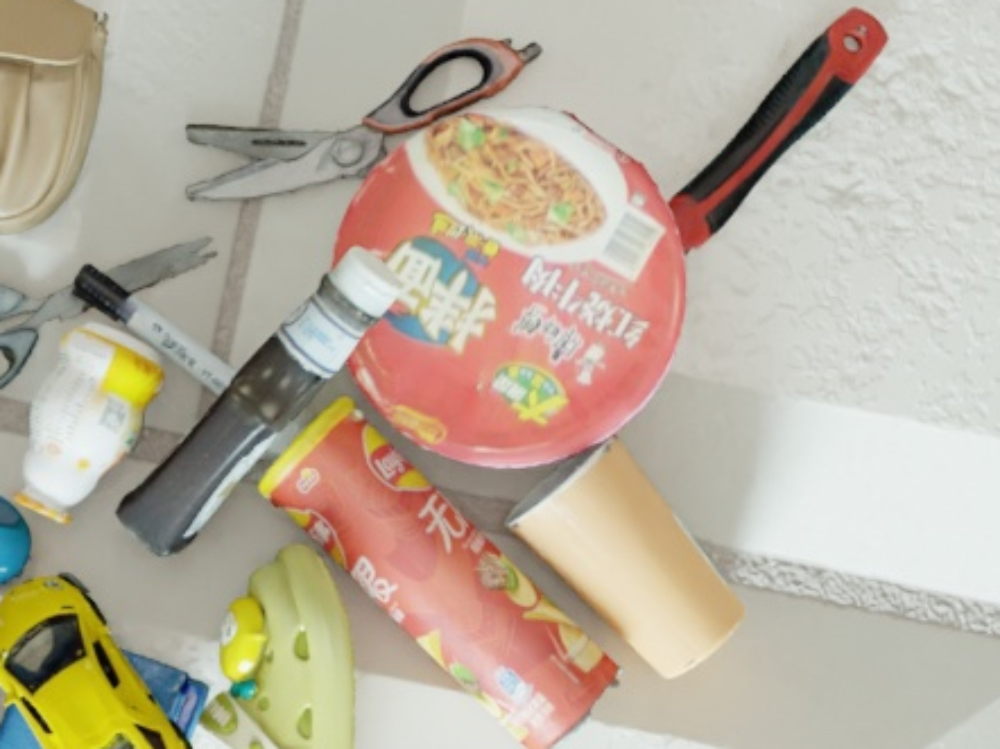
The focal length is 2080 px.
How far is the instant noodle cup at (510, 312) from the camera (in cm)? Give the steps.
Opposite edges: (510, 108), (510, 470)
True size parallel to the image plane ~ 19.8 cm
Size in the image = 470 - 108 = 362 px
Distance = focal length * true size / size in the image = 2080 * 19.8 / 362 = 113.8 cm
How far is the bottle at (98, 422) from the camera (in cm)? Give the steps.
Opposite edges: (122, 331), (39, 514)
True size parallel to the image plane ~ 11.2 cm
Size in the image = sqrt((122 - 39)**2 + (514 - 331)**2) = 201 px
Distance = focal length * true size / size in the image = 2080 * 11.2 / 201 = 115.9 cm
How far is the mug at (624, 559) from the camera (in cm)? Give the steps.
Opposite edges: (551, 471), (724, 645)
True size parallel to the image plane ~ 13.4 cm
Size in the image = sqrt((724 - 551)**2 + (645 - 471)**2) = 245 px
Distance = focal length * true size / size in the image = 2080 * 13.4 / 245 = 113.8 cm
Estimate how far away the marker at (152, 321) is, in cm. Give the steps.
Opposite edges: (75, 273), (227, 386)
True size parallel to the image plane ~ 10.7 cm
Size in the image = sqrt((227 - 75)**2 + (386 - 273)**2) = 189 px
Distance = focal length * true size / size in the image = 2080 * 10.7 / 189 = 117.8 cm
